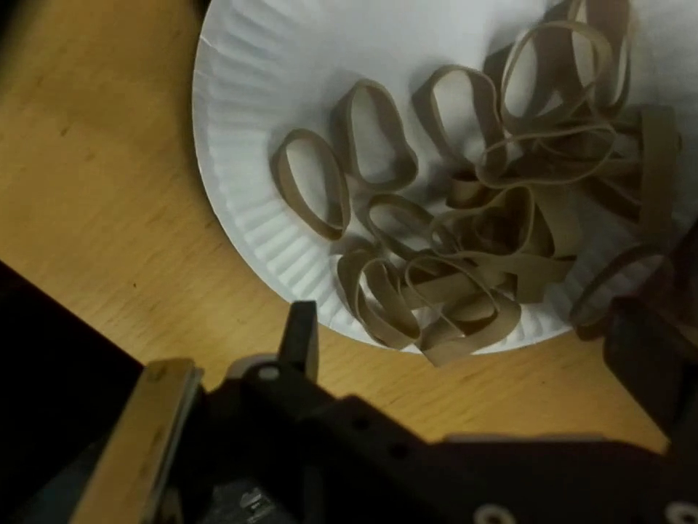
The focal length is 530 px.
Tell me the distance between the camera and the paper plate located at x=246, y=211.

Roughly 10.4 in

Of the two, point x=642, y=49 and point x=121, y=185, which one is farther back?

Point x=121, y=185

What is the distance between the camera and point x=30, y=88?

Roughly 10.0 in

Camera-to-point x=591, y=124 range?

Roughly 8.8 in

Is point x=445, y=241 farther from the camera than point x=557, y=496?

Yes

